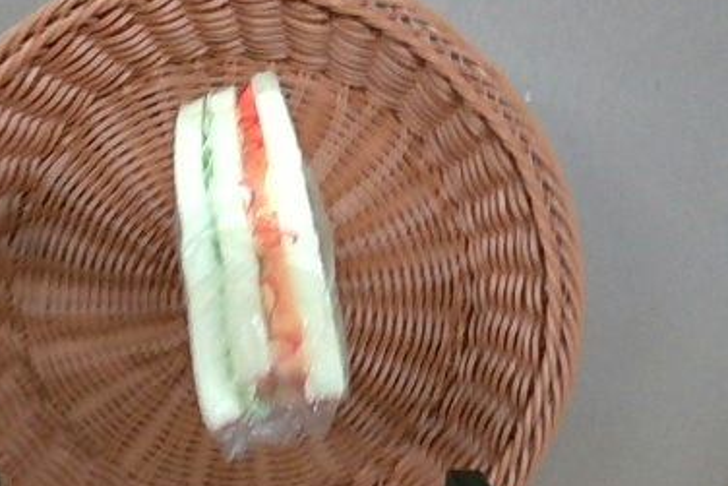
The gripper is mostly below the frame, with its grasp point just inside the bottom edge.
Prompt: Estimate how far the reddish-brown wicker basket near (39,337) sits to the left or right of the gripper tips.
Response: 10.4 cm left.

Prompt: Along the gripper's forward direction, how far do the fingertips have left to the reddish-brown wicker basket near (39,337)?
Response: About 19.6 cm.

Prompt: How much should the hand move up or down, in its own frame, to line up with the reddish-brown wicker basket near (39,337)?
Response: 2.7 cm down.

